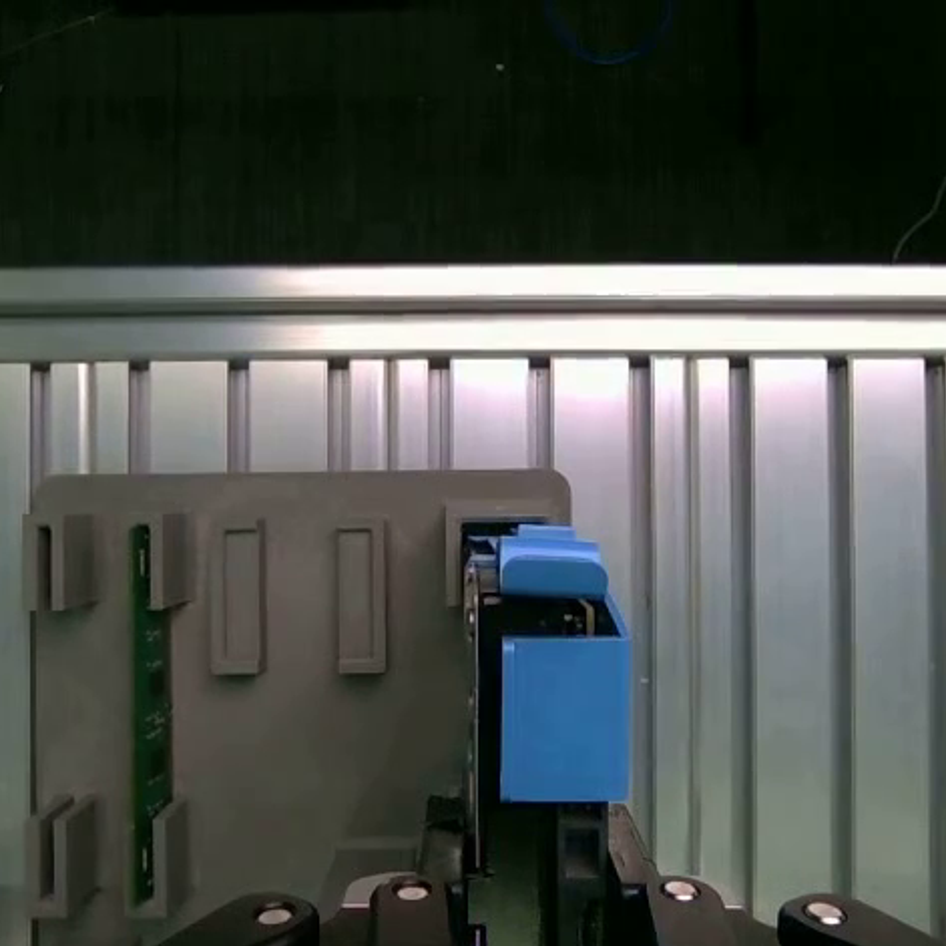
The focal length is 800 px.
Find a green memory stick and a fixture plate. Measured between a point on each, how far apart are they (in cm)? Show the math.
Green memory stick: pixel (143, 701), depth ≈ 28.3 cm
Fixture plate: pixel (302, 804), depth ≈ 30.3 cm
Offset in the image plane ≈ 6.9 cm
Depth offset = 30.3 - 28.3 = 2.0 cm
Distance = √(offset in the image plane² + depth offset²) = √(6.9² + 2.0²) = 7.2 cm
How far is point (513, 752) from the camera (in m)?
0.117
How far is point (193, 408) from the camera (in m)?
0.312
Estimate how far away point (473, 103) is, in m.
1.121
